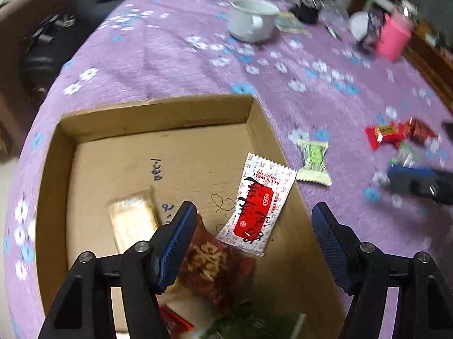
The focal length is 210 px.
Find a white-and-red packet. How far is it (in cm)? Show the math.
Location: (266, 183)
Edges: (237, 198), (279, 214)
Size in the image = √((279 - 237)² + (214 - 198)²) = 45 px
True size ≈ 3.4 cm
Depth = focal length · true size / size in the image = 210 · 3.4 / 45 = 15.9 cm
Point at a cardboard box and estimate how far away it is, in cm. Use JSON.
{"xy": [101, 152], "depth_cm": 16.5}
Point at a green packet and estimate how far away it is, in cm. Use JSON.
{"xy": [313, 170], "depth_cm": 19.0}
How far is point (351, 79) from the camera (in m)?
0.33
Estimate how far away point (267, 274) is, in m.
0.14
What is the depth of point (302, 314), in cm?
10.5
